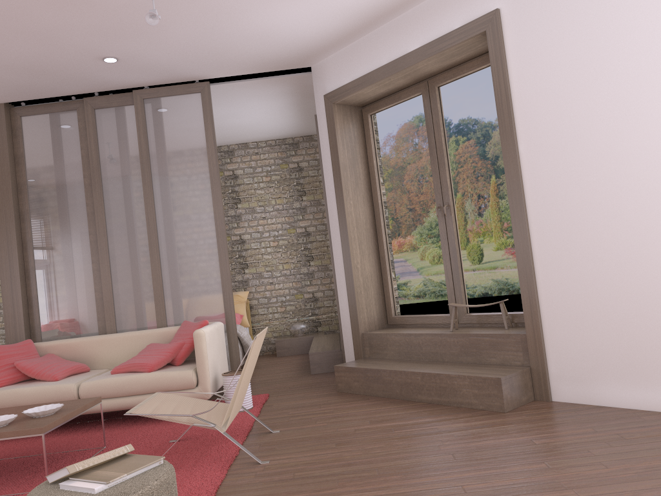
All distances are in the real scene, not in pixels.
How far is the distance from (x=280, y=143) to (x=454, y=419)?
582 centimetres

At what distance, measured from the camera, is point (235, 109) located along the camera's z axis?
706 cm

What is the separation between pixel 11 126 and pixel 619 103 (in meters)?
5.73

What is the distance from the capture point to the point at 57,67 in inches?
205

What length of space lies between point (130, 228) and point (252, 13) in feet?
8.49

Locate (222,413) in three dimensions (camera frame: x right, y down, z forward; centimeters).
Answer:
(-73, 112, 388)

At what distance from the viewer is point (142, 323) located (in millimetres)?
5889

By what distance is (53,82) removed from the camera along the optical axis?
5.54 metres

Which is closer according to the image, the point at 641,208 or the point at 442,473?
the point at 442,473

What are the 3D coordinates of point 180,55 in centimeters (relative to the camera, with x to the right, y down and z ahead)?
(-138, -177, 526)

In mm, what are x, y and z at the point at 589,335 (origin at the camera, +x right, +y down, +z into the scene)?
(1742, 589, 3857)

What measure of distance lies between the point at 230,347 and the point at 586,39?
13.6 ft

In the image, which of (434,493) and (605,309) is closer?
(434,493)

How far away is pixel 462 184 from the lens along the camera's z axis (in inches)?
198

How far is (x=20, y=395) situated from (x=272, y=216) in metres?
4.63

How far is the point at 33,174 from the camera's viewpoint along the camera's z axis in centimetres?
601

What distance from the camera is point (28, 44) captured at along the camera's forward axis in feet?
15.4

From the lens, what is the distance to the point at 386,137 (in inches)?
223

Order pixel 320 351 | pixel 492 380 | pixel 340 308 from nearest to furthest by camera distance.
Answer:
pixel 492 380 → pixel 340 308 → pixel 320 351

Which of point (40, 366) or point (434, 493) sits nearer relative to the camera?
point (434, 493)

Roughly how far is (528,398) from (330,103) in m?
3.30

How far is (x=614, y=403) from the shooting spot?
148 inches

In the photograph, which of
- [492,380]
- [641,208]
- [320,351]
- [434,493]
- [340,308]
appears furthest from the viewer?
[320,351]
